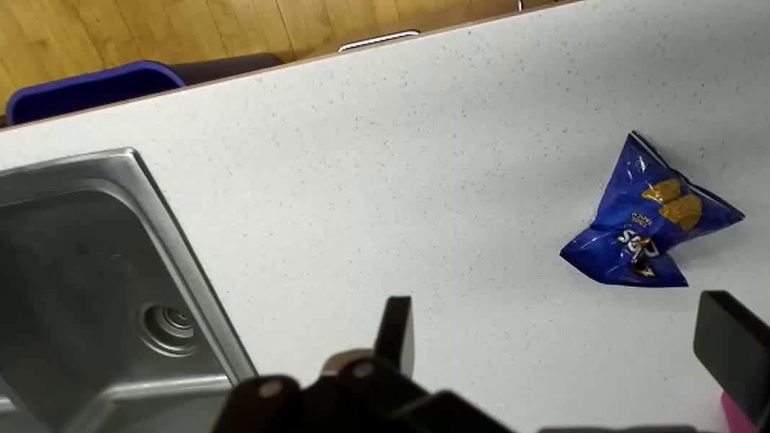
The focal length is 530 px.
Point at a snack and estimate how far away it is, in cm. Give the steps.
Pixel: (657, 210)
Endpoints: (604, 283), (685, 177)
Apparent size = √((685 - 604)² + (283 - 177)²) = 133 px
Physical size ≈ 12.6 cm
Depth = focal length · physical size / apparent size = 530 · 12.6 / 133 = 50.2 cm
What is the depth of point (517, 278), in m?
0.610
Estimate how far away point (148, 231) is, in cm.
62.7
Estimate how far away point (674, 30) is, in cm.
46.5
